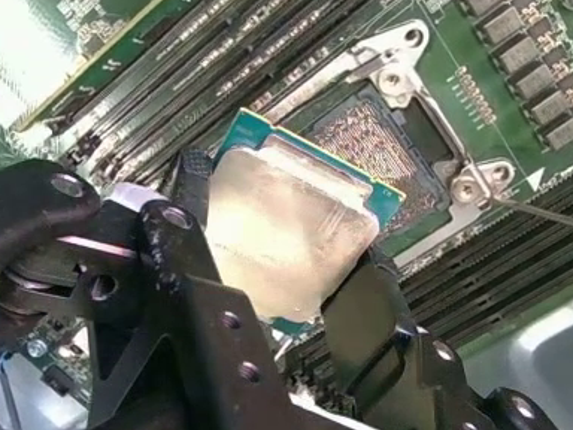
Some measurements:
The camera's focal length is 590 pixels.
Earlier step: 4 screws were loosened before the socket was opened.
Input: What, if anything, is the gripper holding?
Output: The gripper is holding a computer processor with a silvery metal lid.
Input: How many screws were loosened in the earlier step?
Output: In the earlier step, 4 screws were loosened.
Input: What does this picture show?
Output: A black robotic gripper holds a computer processor near an open socket on a green circuit board.
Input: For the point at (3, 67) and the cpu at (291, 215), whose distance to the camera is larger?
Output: the point at (3, 67)
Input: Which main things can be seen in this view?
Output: Gripper, processor, socket, circuit board, memory slots
